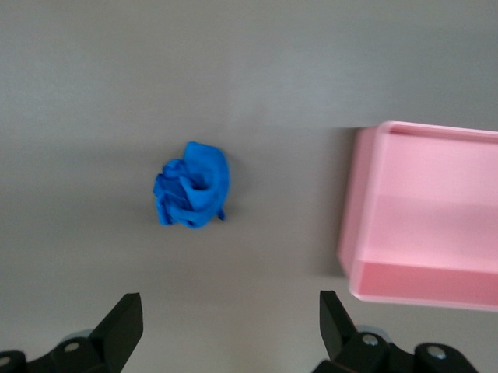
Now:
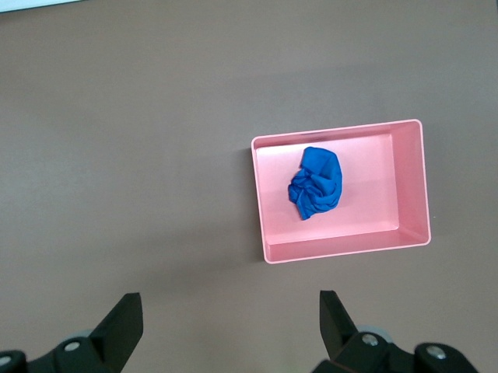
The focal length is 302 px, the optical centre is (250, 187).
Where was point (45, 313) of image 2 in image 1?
[39, 285]
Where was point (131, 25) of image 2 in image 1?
out of view
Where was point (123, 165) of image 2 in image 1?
[172, 113]
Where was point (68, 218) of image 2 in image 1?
[82, 172]
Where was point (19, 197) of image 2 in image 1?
[17, 130]
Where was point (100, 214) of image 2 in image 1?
[128, 176]
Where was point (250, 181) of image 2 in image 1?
[344, 173]
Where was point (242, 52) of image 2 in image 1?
out of view
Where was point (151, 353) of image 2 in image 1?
[166, 355]
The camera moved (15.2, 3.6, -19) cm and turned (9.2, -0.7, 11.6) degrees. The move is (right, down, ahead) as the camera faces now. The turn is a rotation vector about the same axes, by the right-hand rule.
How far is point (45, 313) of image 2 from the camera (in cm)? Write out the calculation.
Match in image 1: (39, 285)
Lens distortion: small
With the camera's turn undone = (39, 285) rotated by (-9.2, 0.7, -11.6) degrees = (58, 385)
Shift in y = 385 - 313 = 72 px
Pixels from centre = 385 - 187 = 198 px
Depth = (focal length * move down - pixels from centre * move ahead) / shift = (302 * 3.6 - 198 * (-19)) / 72 = (1087.2 - (-3762)) / 72 = 4849.2 / 72 = 67.3 cm
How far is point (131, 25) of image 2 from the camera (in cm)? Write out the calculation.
Match in image 1: out of view, so can't triangulate
Depth ~ 62.7 cm
